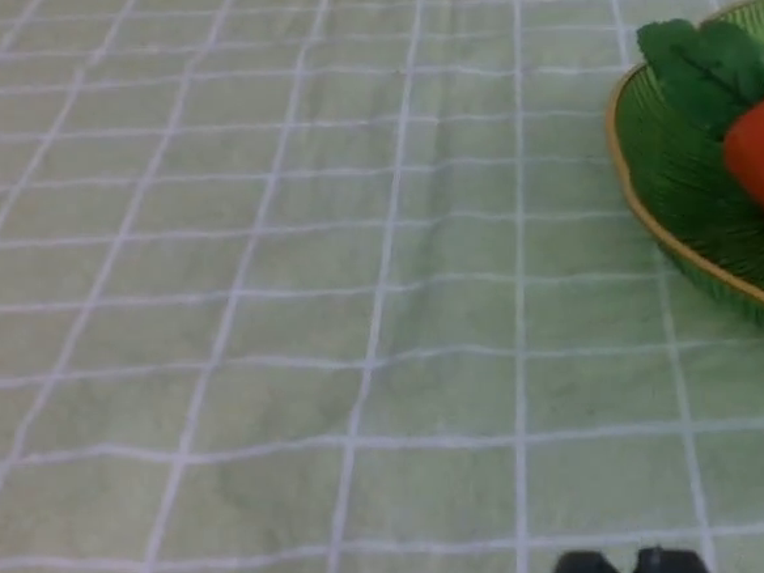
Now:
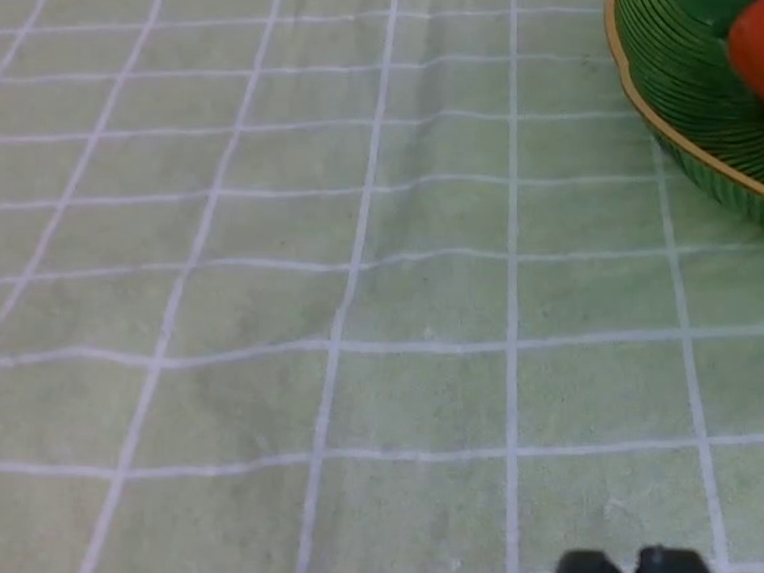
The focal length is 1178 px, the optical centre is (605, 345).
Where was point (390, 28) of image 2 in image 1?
[402, 132]
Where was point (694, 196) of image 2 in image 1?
[694, 293]
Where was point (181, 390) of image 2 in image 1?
[204, 485]
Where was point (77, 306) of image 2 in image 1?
[104, 404]
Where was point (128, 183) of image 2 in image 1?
[153, 284]
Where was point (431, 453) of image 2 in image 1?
[444, 545]
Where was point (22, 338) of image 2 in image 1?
[52, 435]
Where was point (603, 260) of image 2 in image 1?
[608, 356]
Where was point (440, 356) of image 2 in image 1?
[452, 450]
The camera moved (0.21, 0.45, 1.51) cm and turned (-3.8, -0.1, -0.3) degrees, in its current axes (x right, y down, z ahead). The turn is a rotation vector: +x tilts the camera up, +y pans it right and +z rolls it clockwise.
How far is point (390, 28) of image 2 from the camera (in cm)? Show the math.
Match in image 1: (402, 132)
Lens distortion: small
With the camera's turn undone = (402, 132) rotated by (3.8, 0.1, 0.3) degrees = (403, 49)
Disparity in y = 49 - 28 = 21 px
Pixels from centre = 49 - 345 = -296 px
Depth = (focal length * move down - pixels from centre * move ahead) / disparity = (1178 * 0.45 - (-296) * 1.51) / 21 = (530.1 - (-446.96)) / 21 = 977.06 / 21 = 46.5 cm
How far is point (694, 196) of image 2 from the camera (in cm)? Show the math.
Match in image 1: (694, 293)
Lens distortion: small
With the camera's turn undone = (694, 293) rotated by (3.8, 0.1, 0.3) degrees = (697, 215)
Disparity in y = 215 - 196 = 19 px
Pixels from centre = 215 - 345 = -130 px
Depth = (focal length * move down - pixels from centre * move ahead) / disparity = (1178 * 0.45 - (-130) * 1.51) / 19 = (530.1 - (-196.3)) / 19 = 726.4 / 19 = 38.2 cm
